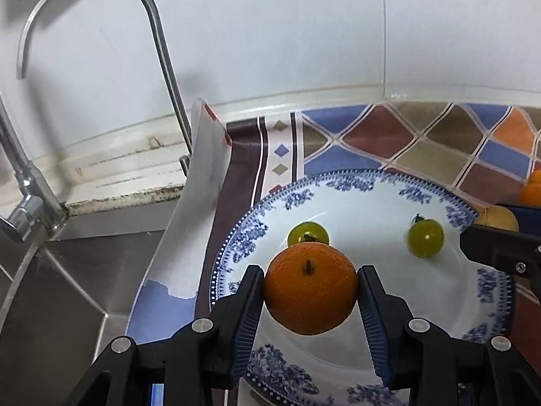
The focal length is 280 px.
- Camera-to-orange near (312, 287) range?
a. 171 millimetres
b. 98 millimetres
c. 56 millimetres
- b. 98 millimetres
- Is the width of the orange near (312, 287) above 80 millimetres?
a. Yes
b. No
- b. No
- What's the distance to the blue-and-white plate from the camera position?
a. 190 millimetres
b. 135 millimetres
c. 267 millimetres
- b. 135 millimetres
